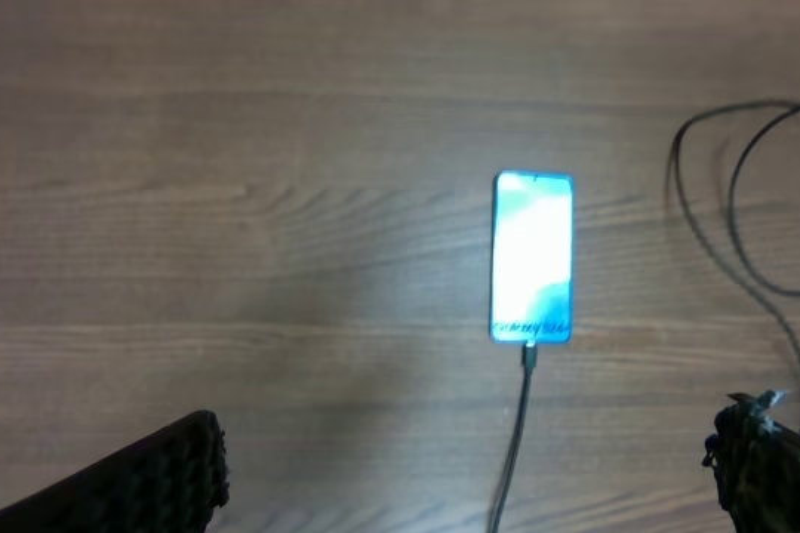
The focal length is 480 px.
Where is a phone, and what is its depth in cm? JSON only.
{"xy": [532, 253], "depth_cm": 45.0}
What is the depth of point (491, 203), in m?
0.46
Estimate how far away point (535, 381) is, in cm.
44.8
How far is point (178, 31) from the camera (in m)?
0.43
